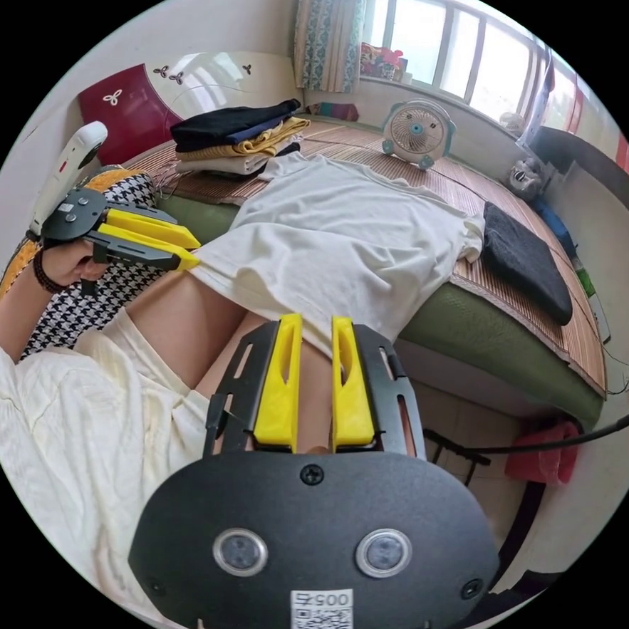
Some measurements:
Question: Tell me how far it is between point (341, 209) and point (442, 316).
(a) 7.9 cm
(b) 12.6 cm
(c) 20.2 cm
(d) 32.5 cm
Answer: (d)

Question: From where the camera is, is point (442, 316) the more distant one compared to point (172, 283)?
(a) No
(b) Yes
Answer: (b)

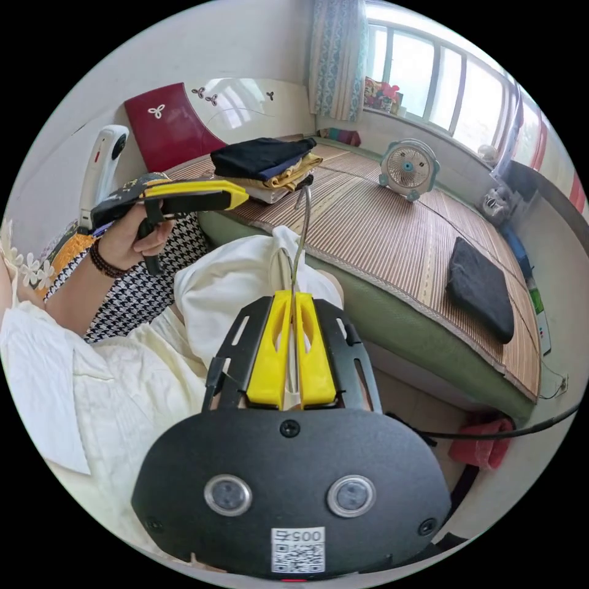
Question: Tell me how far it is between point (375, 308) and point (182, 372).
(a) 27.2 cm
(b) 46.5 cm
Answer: (b)

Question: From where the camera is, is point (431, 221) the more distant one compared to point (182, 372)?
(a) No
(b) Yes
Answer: (b)

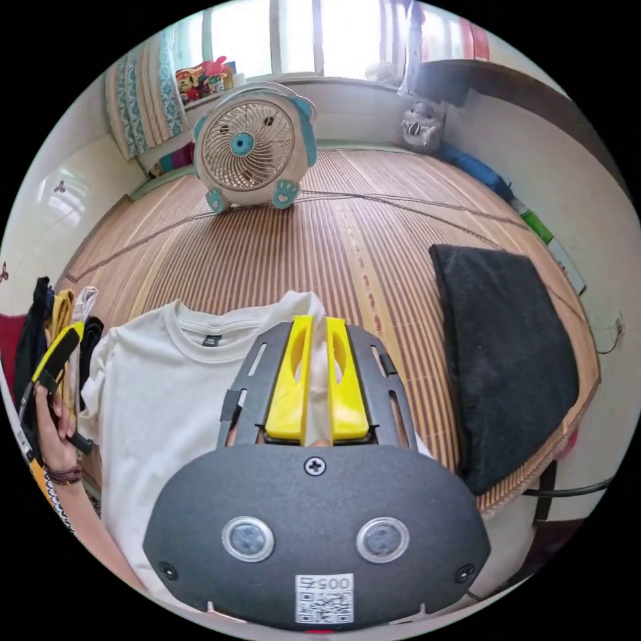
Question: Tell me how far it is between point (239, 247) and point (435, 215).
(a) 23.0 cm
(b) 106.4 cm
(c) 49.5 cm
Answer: (c)

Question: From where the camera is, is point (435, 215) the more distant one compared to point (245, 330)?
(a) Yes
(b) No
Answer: (a)

